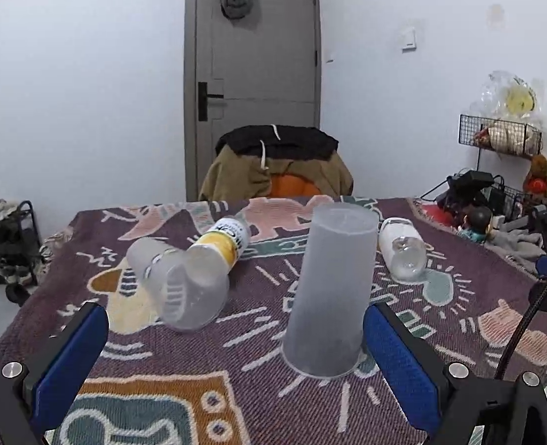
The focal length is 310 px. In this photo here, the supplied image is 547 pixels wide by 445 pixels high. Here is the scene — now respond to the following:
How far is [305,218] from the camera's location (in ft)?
2.153

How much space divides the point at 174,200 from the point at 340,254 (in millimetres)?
1738

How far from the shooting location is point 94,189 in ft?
5.283

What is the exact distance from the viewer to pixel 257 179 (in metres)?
1.221

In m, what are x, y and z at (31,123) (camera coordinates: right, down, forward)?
(-1.413, -0.594, 1.315)

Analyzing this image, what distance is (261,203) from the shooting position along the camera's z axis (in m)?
0.635

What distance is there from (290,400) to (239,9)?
187.2 cm

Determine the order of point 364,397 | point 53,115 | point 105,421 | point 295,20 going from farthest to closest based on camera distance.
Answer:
point 295,20
point 53,115
point 364,397
point 105,421

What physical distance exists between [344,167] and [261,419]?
1.131 metres

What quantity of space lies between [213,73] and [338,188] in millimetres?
1043

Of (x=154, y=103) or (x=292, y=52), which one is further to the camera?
(x=292, y=52)

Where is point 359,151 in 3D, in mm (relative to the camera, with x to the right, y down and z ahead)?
(479, -383, 1610)

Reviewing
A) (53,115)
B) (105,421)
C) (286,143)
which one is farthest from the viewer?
(53,115)

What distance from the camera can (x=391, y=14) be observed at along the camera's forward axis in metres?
1.125

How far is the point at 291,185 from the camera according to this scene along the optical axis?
1261mm

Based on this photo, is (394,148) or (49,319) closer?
(49,319)

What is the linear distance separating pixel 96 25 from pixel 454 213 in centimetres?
192.2

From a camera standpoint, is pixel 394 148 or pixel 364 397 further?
pixel 394 148

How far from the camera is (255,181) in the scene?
1.220 metres

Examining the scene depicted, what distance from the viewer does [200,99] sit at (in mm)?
1660

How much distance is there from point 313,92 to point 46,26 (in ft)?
5.829

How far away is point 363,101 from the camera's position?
4.925 ft

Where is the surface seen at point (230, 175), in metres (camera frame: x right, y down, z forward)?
(-0.163, -0.181, 1.162)
